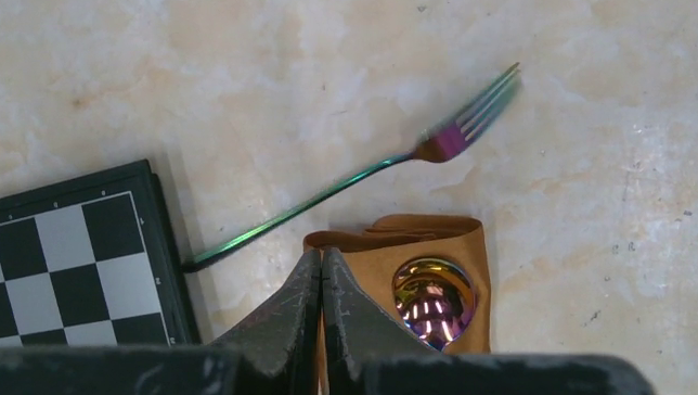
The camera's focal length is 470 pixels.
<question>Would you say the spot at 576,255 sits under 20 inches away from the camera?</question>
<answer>yep</answer>
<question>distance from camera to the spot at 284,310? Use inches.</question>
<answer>I'd say 3.7 inches.</answer>
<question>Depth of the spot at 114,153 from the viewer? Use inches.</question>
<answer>I'd say 11.2 inches.</answer>
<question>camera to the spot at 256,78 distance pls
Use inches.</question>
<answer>Its depth is about 10.2 inches.</answer>
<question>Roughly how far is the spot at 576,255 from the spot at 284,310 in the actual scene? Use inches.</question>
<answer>I get 7.4 inches.</answer>
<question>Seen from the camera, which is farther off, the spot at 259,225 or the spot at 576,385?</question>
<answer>It would be the spot at 259,225.</answer>
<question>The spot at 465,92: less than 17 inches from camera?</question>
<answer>yep</answer>
